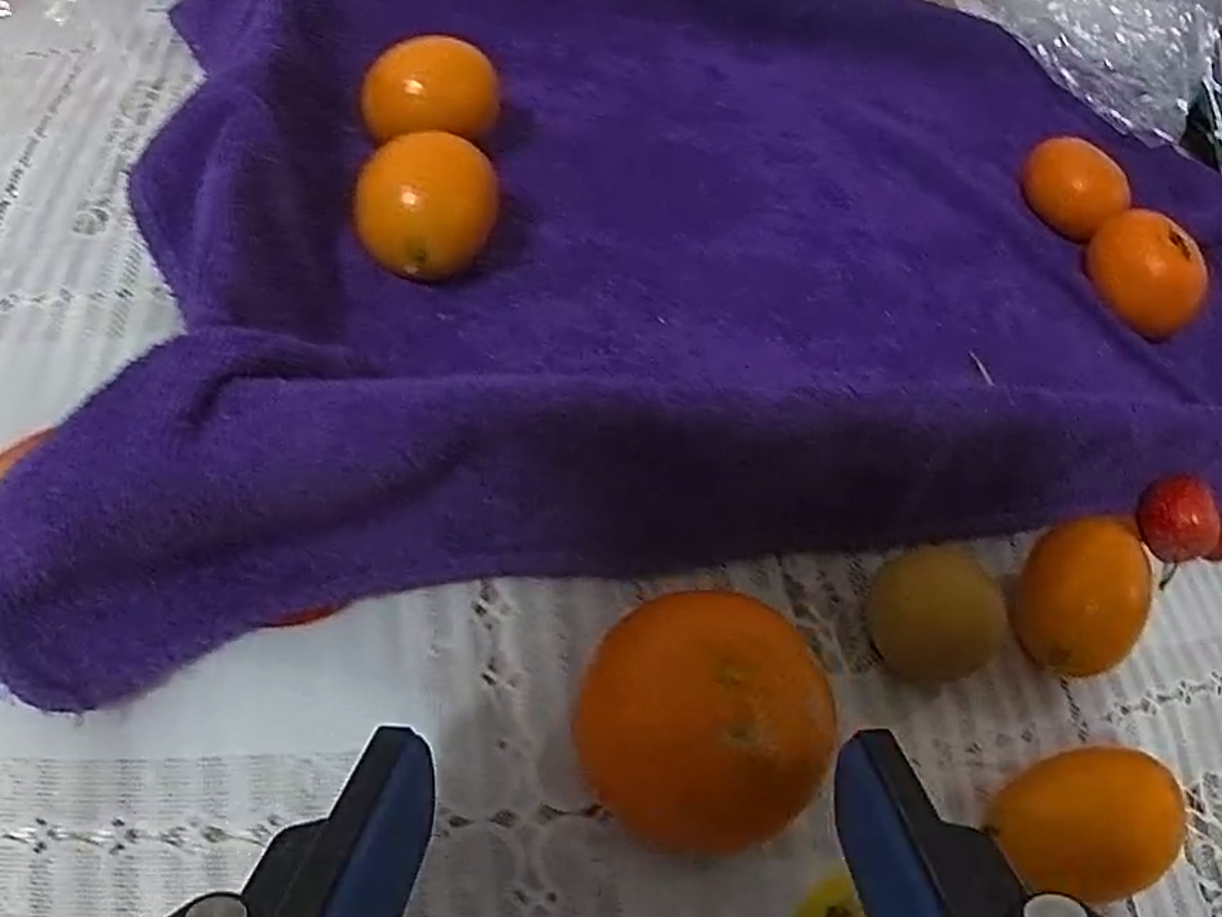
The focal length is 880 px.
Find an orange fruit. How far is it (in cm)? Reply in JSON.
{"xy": [1083, 599], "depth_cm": 16.3}
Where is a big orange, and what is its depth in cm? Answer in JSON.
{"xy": [706, 720], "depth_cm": 12.2}
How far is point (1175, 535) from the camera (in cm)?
19.9
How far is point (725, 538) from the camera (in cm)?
16.6
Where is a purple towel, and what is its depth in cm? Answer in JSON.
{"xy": [678, 279], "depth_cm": 20.5}
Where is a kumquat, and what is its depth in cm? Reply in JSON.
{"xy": [1090, 826], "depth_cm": 13.6}
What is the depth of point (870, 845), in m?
0.10
